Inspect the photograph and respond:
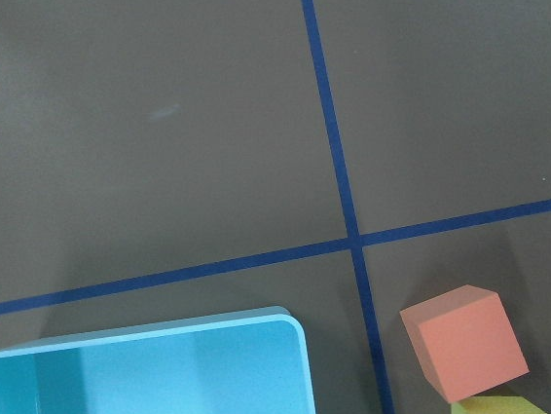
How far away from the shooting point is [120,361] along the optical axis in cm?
39.1

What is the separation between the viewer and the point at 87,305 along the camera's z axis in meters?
0.40

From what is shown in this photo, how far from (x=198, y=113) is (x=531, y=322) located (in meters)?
0.34

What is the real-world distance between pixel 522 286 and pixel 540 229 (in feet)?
0.17

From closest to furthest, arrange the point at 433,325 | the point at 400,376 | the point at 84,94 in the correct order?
the point at 433,325 < the point at 400,376 < the point at 84,94

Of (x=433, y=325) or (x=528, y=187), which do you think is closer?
(x=433, y=325)

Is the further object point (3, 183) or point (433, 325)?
point (3, 183)

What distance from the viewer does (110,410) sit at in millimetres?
388

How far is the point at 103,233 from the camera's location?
0.40 metres

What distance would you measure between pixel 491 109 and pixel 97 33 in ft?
1.17

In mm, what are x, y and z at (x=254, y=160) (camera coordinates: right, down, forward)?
(-18, -41, 398)

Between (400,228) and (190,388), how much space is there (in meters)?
0.23

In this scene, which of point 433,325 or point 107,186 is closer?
point 433,325

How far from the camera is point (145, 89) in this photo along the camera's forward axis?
40.6cm

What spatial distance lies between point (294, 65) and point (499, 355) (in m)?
0.28

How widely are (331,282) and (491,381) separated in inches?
5.51

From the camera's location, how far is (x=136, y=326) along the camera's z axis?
375 millimetres

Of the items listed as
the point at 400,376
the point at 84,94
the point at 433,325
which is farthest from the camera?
the point at 84,94

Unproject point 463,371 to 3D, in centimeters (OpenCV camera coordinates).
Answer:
(13.6, 11.9, 32.4)

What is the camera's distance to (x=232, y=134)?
40.0 centimetres

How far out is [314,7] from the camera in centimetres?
40.4

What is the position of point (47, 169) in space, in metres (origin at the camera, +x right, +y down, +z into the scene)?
(-0.203, -0.033, 0.405)

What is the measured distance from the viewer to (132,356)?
0.39 meters
